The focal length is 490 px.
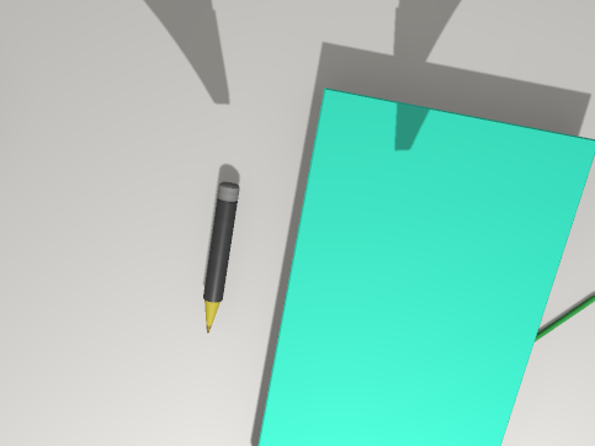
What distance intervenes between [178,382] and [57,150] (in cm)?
14.5

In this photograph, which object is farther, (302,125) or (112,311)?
(112,311)

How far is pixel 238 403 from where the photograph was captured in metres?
0.289

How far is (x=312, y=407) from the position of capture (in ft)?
0.865

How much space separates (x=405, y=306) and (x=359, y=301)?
0.024m

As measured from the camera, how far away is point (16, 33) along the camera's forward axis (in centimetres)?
24.4

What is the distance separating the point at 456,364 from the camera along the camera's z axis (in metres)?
0.253

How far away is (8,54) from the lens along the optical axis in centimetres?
24.7

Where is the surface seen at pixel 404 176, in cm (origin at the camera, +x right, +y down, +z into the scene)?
(5.1, -2.2, 23.1)

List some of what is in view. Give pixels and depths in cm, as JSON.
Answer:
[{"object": "box", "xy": [413, 298], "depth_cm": 24.6}, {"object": "pen", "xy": [219, 249], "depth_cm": 25.5}]

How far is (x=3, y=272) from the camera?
0.276 m

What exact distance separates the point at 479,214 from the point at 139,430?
0.233 meters

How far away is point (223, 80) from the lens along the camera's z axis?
24.5cm

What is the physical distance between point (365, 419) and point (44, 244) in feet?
0.653

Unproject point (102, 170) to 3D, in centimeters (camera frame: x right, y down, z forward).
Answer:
(-10.2, -2.8, 25.9)

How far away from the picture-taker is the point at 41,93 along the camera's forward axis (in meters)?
0.251

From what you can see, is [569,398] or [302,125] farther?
[569,398]
